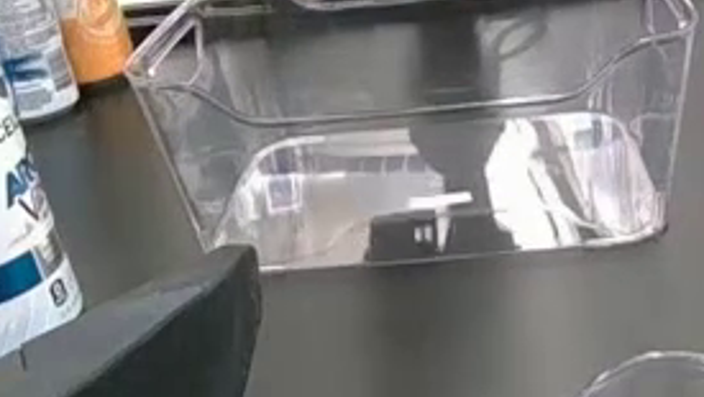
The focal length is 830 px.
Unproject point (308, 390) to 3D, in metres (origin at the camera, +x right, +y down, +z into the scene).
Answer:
(-0.015, 0.076, 0.343)

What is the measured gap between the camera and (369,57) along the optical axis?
39.0 centimetres

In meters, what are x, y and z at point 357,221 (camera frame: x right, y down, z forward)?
(0.004, 0.011, 0.403)

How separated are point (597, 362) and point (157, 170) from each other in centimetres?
31.8

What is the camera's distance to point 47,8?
0.62m

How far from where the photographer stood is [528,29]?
1.267 ft

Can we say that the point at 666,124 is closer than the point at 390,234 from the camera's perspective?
Yes

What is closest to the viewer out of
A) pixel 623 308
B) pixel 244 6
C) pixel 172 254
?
pixel 623 308

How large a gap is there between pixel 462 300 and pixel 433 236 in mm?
39

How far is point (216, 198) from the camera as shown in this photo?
0.40 metres

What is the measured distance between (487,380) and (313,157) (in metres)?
0.13

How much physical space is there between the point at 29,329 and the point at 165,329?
12.82 inches

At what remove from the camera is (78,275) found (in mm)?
447

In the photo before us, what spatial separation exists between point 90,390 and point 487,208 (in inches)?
13.05

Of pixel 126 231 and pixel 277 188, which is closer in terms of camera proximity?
pixel 277 188

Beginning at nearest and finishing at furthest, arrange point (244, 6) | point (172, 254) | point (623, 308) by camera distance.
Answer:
1. point (623, 308)
2. point (244, 6)
3. point (172, 254)

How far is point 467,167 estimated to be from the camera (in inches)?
15.33

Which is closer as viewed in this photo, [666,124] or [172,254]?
[666,124]

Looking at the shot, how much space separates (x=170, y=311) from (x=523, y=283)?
309 millimetres

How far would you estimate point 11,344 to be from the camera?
38.3 cm

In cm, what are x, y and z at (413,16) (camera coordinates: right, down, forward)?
(3.0, -8.7, 38.9)

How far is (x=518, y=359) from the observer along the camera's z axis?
0.34m

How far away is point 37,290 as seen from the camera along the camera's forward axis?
15.08 inches
